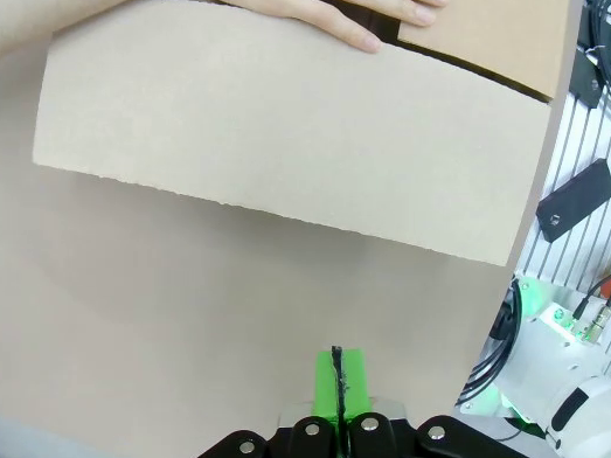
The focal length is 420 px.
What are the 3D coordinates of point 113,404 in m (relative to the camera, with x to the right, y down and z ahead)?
(-0.213, 0.193, 0.409)

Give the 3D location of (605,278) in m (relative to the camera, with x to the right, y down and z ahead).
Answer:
(0.461, 0.069, 0.532)

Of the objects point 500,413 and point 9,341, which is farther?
point 500,413

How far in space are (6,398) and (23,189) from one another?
27.2cm

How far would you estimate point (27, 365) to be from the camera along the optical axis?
15.42 inches

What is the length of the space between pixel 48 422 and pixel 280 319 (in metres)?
0.33

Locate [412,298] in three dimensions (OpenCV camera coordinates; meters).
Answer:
(0.105, 0.067, 0.399)

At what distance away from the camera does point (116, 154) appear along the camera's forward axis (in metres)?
0.26

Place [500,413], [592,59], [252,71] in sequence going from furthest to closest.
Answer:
[500,413] > [592,59] > [252,71]

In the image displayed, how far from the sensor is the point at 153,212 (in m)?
0.36

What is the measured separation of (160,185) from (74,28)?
0.419 feet

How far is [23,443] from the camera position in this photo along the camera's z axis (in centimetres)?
108.1

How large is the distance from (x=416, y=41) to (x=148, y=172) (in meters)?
0.19

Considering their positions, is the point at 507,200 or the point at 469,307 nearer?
the point at 507,200

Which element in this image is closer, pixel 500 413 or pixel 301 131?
pixel 301 131

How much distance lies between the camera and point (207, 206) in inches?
14.36

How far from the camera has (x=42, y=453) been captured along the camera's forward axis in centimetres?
109.5

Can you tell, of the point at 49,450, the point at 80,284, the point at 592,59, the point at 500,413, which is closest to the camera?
the point at 80,284

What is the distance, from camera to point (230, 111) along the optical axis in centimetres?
25.7

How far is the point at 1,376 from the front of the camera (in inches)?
15.52

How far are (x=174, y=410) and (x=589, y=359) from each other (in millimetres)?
527

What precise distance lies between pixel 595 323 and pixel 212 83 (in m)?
0.61

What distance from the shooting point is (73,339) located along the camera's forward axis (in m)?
0.39
